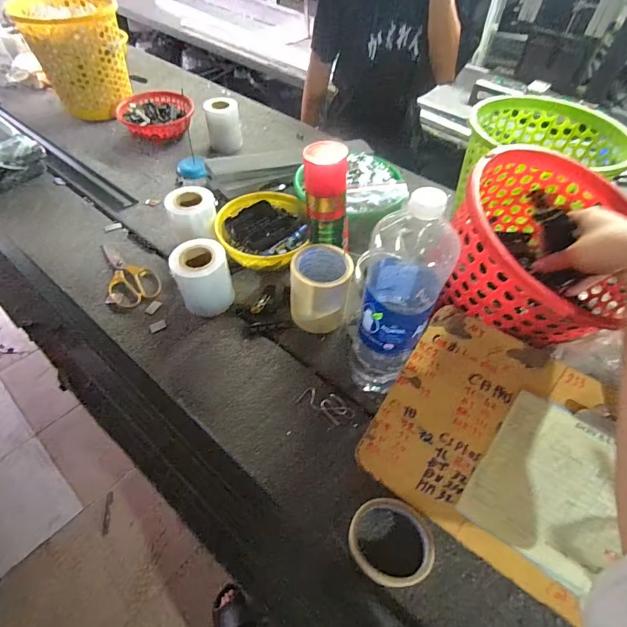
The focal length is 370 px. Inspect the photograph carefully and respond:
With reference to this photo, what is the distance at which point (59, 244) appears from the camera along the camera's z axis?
0.71 meters

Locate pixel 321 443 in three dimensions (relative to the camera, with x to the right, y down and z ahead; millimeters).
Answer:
(11, 177, 500)

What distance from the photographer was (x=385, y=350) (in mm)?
443

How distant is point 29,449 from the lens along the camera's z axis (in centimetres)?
139.4

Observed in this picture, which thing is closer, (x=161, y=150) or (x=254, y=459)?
(x=254, y=459)

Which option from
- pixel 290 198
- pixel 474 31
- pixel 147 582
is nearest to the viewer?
pixel 290 198

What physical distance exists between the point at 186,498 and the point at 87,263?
48.5 cm

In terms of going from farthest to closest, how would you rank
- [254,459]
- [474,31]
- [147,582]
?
1. [147,582]
2. [474,31]
3. [254,459]

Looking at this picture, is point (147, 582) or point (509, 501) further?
point (147, 582)

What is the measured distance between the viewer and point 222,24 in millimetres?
1879

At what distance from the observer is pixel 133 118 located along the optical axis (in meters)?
0.94

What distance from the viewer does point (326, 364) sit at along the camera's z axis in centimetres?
57.6

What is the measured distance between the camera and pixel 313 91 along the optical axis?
1.18 meters

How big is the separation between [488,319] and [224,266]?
0.39 meters

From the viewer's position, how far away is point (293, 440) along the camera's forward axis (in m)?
0.50

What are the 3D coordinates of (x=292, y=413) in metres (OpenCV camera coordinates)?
(-0.031, 0.143, 0.526)

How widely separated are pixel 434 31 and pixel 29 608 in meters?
2.07

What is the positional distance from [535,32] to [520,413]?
149.2cm

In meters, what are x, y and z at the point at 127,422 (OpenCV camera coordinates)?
(-0.250, 0.146, 0.494)

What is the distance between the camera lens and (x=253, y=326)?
0.62 metres

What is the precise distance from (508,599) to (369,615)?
0.504 ft

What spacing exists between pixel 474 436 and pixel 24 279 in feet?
2.41

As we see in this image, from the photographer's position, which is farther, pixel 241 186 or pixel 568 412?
pixel 241 186
